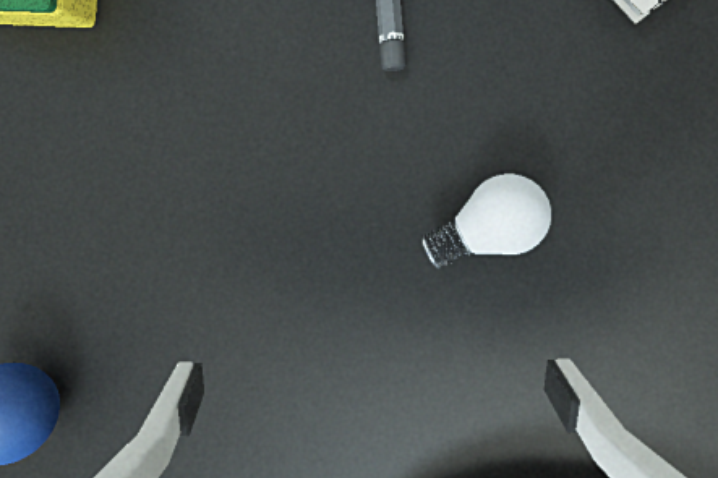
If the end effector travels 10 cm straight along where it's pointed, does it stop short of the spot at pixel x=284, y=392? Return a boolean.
false
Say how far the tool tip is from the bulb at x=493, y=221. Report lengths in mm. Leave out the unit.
65
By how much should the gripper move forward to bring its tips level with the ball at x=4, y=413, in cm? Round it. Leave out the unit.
6
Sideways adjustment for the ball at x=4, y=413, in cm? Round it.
left: 15
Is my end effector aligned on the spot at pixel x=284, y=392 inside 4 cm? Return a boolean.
false
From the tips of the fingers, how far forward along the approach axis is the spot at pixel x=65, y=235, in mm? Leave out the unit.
113
